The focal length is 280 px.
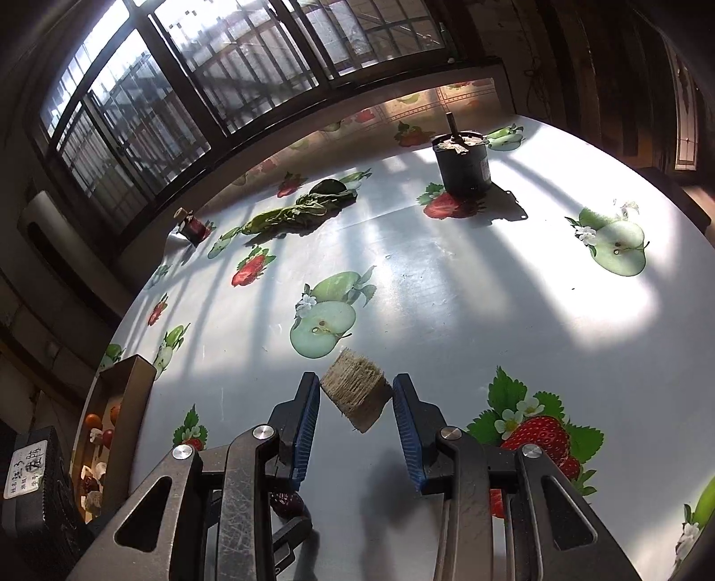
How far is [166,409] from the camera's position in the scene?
0.241 metres

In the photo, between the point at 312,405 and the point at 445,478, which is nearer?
the point at 445,478

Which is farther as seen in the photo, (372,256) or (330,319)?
(372,256)

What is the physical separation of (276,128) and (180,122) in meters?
0.619

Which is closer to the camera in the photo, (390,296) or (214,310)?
(390,296)

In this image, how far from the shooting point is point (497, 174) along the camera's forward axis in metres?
0.266

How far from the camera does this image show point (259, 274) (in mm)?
323

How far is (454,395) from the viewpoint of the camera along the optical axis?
14.4 centimetres

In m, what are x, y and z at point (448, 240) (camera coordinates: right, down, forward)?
(0.084, -0.060, 0.227)

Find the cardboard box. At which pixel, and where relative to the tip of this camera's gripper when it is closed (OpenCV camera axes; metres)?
[134,380], offset (-0.279, 0.055, 0.129)

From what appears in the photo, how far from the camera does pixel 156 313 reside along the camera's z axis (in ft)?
1.433

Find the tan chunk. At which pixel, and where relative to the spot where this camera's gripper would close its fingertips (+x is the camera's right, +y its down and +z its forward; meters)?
(355, 396), offset (0.000, 0.000, -0.020)

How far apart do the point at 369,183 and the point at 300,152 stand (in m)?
0.240

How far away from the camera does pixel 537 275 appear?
166 mm

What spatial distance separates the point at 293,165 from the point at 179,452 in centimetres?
57.8

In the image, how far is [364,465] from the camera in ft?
0.454

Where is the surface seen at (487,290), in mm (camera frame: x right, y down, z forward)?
(95, -13, 178)

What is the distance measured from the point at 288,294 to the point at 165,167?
5.237 ft

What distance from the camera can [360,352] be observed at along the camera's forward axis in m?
0.191
